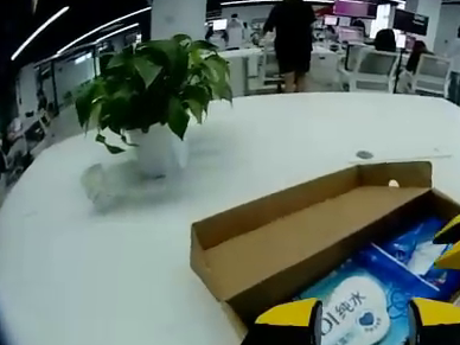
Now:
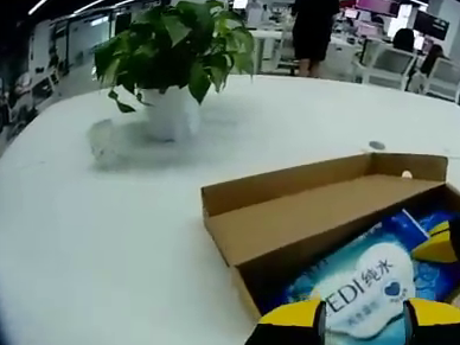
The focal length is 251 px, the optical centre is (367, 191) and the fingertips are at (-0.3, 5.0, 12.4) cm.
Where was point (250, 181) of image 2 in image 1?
[239, 211]
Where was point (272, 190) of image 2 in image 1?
[260, 217]
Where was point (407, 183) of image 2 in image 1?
[394, 192]
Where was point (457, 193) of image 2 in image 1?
[444, 198]
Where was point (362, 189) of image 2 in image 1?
[350, 204]
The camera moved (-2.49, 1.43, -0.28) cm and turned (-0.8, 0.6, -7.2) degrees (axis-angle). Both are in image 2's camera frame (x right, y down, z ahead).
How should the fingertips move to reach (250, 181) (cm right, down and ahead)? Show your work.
Match in image 1: (239, 211)
Lens distortion: too large to triangulate
Estimated depth ≈ 30.9 cm
Right of the camera ≈ -15.6 cm
Down from the camera ≈ -1.2 cm
Offset = (right, down, depth) - fingertips = (-15.6, -1.2, 30.9) - (-0.3, 5.0, 12.4) = (-15.3, -6.2, 18.5) cm
Would closing now pinch that exact spot? no
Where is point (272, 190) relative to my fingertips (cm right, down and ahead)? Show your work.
Match in image 1: (260, 217)
Lens distortion: too large to triangulate
Estimated depth ≈ 33.1 cm
Right of the camera ≈ -13.2 cm
Down from the camera ≈ -0.1 cm
Offset = (right, down, depth) - fingertips = (-13.2, -0.1, 33.1) - (-0.3, 5.0, 12.4) = (-12.9, -5.1, 20.7) cm
Would closing now pinch that exact spot? no
